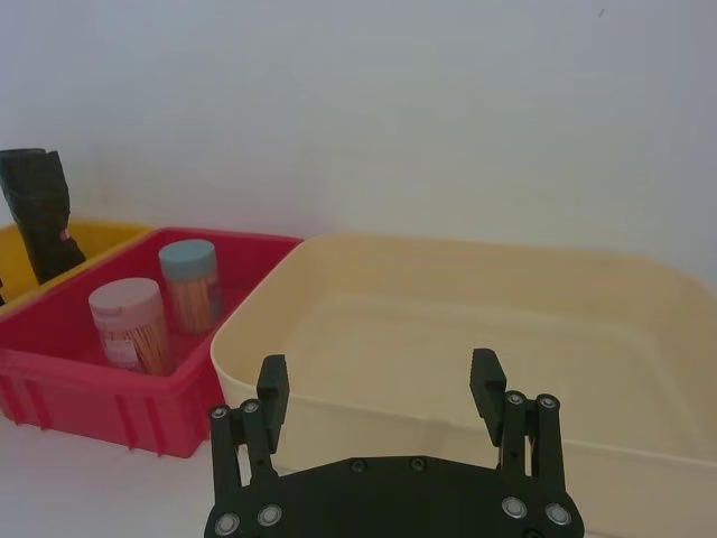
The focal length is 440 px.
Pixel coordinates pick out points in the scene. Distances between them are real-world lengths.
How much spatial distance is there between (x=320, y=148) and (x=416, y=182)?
10.1cm

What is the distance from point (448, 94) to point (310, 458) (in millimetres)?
323

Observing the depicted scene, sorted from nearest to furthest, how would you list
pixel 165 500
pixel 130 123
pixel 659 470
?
1. pixel 659 470
2. pixel 165 500
3. pixel 130 123

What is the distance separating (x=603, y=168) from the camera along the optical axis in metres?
0.396

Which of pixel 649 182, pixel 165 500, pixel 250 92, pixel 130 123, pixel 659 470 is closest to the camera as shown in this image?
pixel 659 470

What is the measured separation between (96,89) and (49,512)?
406 millimetres

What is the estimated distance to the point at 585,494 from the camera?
0.725 ft

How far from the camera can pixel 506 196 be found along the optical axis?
0.424 meters

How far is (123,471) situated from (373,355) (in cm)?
21.1

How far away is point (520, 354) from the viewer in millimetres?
402

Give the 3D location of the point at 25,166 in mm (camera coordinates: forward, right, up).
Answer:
(402, -306, 93)

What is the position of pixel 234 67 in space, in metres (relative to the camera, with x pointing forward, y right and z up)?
(0.428, -0.121, 0.195)

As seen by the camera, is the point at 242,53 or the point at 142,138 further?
the point at 142,138

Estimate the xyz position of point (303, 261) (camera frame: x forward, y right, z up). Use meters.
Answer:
(0.436, -0.055, 0.006)

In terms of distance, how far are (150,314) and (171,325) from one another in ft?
0.372

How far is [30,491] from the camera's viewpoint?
278mm

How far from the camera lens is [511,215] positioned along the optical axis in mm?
430

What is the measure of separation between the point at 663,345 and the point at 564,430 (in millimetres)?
153

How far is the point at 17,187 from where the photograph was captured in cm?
40.6

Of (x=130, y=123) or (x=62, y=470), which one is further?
(x=130, y=123)

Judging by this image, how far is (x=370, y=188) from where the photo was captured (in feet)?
1.473

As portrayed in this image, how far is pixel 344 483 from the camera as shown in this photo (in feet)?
0.349

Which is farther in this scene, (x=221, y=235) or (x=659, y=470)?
(x=221, y=235)
